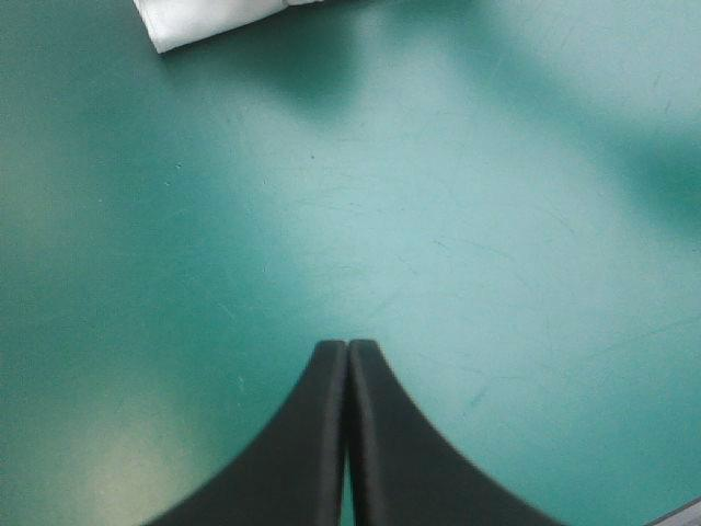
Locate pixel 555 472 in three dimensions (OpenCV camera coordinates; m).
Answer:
(0.121, 0.136, 0.314)

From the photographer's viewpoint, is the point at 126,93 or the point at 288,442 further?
the point at 126,93

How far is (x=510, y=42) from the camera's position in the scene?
37.5cm

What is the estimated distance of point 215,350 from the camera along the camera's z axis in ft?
1.093

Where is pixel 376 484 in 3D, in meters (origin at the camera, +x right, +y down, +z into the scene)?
(0.004, 0.031, 0.067)

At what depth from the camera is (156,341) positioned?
1.100ft

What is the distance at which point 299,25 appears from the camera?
1.249ft

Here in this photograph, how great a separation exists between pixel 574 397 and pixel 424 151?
6.95 inches

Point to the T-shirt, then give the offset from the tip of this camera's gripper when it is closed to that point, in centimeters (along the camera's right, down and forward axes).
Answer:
(209, 20), offset (-9.6, -18.1, 25.8)

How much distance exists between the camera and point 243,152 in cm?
36.1

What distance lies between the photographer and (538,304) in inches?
13.22

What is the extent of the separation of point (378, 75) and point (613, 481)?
0.289 metres

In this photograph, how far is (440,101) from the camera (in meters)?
0.366

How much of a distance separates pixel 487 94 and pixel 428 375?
0.190m

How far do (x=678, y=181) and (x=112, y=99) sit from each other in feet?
1.237

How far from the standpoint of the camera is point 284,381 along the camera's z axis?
32.8 centimetres

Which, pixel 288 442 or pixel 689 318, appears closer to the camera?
pixel 288 442
